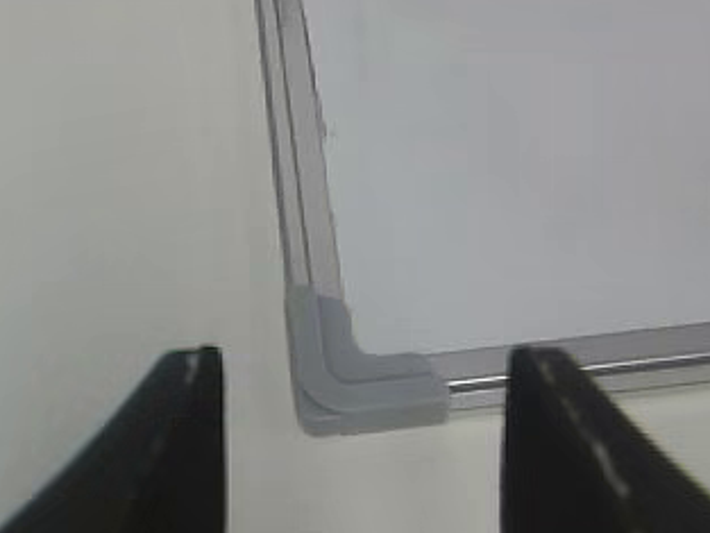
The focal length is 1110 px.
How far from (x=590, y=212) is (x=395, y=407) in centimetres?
10.3

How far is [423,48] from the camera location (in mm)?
445

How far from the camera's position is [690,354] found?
1.224ft

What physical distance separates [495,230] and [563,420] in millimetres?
302

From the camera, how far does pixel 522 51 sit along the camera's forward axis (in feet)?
1.457

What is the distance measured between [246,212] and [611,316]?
0.438 ft

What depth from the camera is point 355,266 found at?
393 mm

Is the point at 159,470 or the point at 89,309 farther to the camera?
the point at 89,309

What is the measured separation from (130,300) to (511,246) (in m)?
0.135

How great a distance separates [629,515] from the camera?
87 mm

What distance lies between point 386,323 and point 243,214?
69mm

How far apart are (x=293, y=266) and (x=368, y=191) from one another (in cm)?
4.1

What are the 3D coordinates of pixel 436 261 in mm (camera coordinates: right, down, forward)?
(29, -2, 393)

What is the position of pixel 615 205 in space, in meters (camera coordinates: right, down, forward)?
(0.094, -0.022, 0.404)

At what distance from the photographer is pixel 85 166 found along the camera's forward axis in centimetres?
41.9

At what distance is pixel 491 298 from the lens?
38.6 centimetres

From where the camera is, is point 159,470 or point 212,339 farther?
point 212,339

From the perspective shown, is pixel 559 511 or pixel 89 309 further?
pixel 89 309

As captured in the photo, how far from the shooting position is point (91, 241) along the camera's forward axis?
1.319ft

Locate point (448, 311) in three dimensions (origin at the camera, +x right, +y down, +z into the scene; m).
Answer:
(0.031, 0.015, 0.383)

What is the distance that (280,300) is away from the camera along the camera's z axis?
38.9 centimetres
